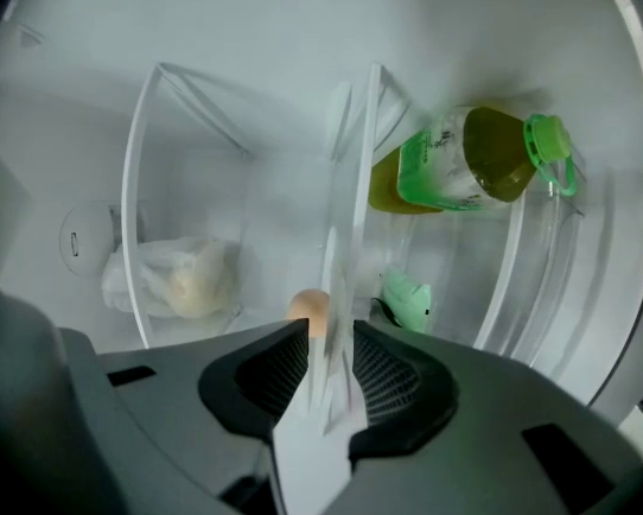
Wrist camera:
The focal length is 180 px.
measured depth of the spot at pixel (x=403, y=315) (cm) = 29.9
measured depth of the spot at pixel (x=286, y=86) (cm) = 13.3
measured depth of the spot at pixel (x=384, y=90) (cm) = 11.7
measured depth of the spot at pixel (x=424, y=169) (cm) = 14.3
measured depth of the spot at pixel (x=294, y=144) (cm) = 29.9
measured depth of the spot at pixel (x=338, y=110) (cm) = 17.1
